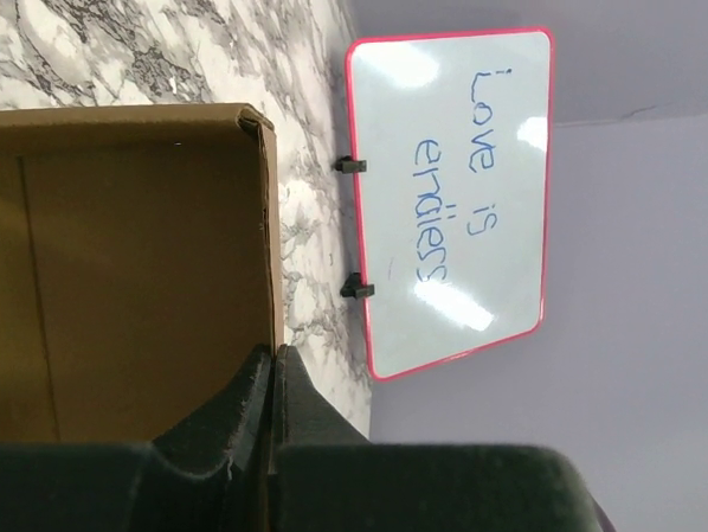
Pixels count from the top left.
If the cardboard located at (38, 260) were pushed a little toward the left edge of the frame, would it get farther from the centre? yes
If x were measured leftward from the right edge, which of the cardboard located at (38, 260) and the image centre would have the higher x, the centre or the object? the object
